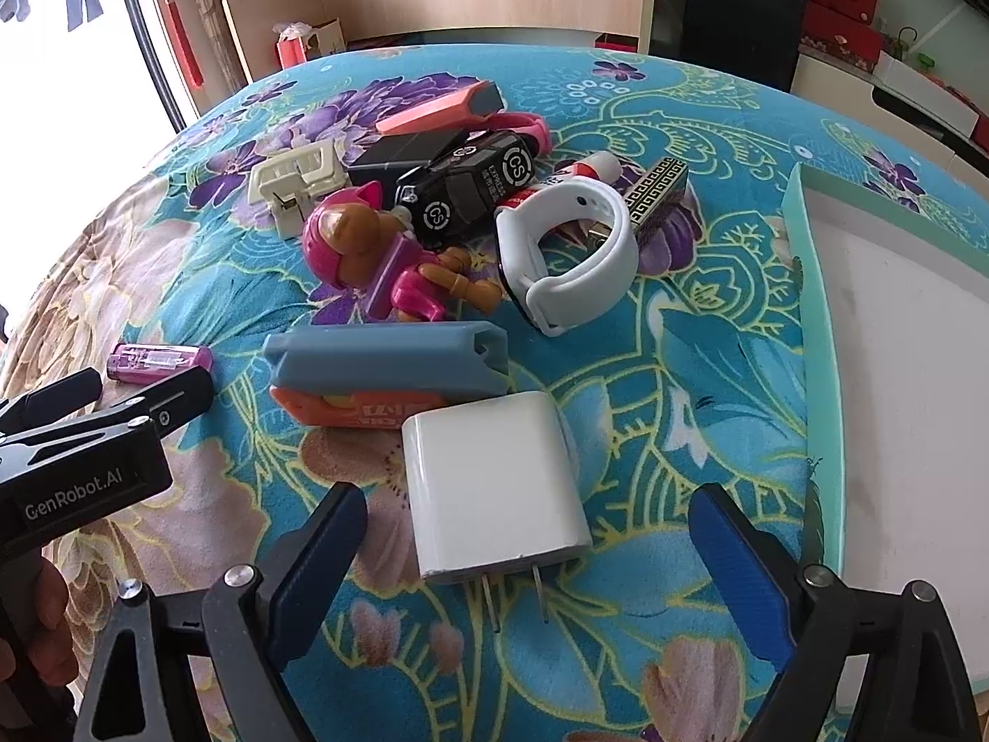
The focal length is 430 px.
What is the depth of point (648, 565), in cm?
10.5
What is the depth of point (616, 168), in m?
0.192
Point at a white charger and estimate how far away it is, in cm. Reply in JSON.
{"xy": [489, 467], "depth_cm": 9.9}
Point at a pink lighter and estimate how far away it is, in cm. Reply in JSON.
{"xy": [160, 366], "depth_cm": 13.7}
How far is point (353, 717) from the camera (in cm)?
8.1
